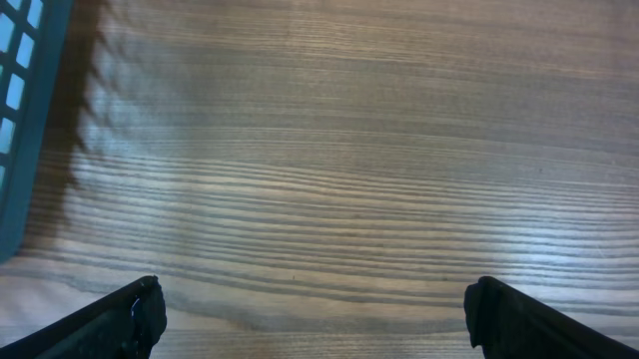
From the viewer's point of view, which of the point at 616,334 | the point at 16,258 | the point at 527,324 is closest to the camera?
the point at 527,324

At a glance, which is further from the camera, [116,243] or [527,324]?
[116,243]

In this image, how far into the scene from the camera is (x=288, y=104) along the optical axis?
1.060ft

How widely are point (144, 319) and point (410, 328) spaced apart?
262 mm

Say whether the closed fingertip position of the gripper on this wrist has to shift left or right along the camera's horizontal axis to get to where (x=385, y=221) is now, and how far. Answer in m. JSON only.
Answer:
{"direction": "right", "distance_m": 0.064}

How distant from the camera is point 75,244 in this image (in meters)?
0.285

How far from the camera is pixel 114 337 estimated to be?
0.075 meters

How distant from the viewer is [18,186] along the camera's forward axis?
0.895 feet

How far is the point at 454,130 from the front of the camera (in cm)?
33.1

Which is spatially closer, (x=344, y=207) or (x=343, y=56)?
(x=344, y=207)

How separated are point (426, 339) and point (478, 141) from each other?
200 millimetres

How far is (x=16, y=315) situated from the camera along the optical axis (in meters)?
0.272

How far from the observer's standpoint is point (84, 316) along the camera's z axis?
68 millimetres

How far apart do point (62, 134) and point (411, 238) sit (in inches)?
13.57

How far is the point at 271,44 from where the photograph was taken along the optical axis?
0.334m

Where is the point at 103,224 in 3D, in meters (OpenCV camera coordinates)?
(-0.196, 0.040, 0.290)

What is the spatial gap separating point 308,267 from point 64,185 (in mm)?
235

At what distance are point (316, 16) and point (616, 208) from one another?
370 millimetres

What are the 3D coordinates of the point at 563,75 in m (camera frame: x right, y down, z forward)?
(0.268, -0.116, 0.353)

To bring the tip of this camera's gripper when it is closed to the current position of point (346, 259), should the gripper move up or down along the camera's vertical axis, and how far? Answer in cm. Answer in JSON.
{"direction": "down", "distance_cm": 4.0}

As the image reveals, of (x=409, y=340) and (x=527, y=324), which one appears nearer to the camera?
(x=527, y=324)

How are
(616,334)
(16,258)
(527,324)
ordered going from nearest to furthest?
1. (527,324)
2. (16,258)
3. (616,334)

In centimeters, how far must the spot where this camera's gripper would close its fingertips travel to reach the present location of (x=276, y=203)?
21.3

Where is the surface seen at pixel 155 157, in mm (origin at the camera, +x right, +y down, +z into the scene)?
(-156, -22, 304)

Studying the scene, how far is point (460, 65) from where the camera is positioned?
0.345m

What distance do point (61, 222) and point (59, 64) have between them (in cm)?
15.6

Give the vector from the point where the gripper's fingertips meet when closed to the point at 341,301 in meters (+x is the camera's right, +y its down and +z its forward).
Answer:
(0.021, 0.076, 0.197)
